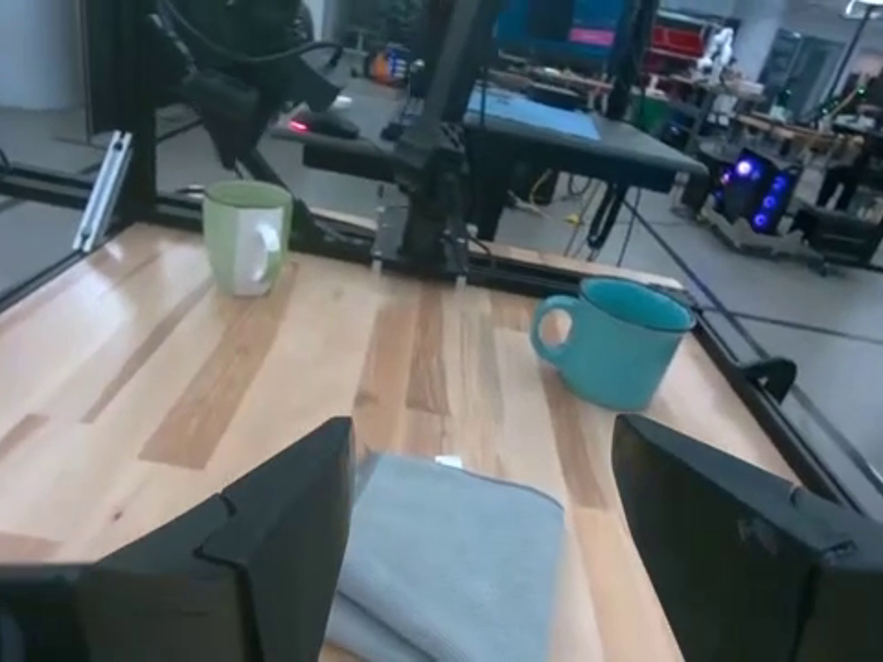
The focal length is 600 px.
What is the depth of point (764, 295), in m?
3.647
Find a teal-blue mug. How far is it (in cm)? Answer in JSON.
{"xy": [611, 359], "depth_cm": 55.2}
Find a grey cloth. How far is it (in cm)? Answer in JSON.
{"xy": [451, 561], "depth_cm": 35.9}
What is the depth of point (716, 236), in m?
4.599
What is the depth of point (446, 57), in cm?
66.2
